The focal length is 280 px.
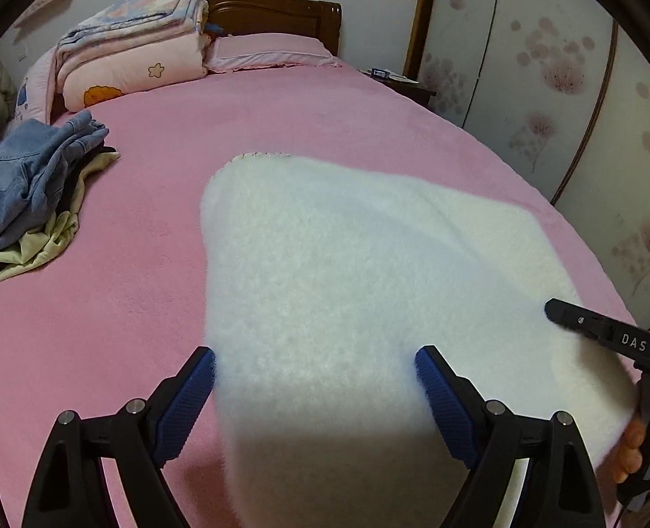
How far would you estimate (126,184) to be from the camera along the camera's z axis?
280 millimetres

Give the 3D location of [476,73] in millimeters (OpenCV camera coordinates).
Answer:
(850, -1065, 1079)

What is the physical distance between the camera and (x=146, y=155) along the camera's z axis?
1.107 ft

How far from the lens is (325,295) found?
130 millimetres

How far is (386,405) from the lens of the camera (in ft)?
0.337

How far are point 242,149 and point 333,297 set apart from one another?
31.6 centimetres

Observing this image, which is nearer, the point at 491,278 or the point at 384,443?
the point at 384,443

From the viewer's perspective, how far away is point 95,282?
0.585ft

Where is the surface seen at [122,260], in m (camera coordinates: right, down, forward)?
(-0.182, -0.006, 0.199)

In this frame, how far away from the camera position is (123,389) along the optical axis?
0.420 ft

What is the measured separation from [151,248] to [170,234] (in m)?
0.023

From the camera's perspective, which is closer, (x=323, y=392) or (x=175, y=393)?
(x=175, y=393)

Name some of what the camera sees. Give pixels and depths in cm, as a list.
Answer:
- pillow [269, 50]: 98.3 cm
- white fleece garment [358, 264]: 14.4 cm
- nightstand [403, 86]: 127.2 cm
- pink bed [135, 295]: 17.7 cm

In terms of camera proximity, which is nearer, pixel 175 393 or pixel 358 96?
pixel 175 393

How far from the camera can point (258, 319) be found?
121mm

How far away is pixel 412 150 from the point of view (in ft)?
1.395

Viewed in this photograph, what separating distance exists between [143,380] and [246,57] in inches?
51.88

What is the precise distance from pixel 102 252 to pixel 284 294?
0.688 ft
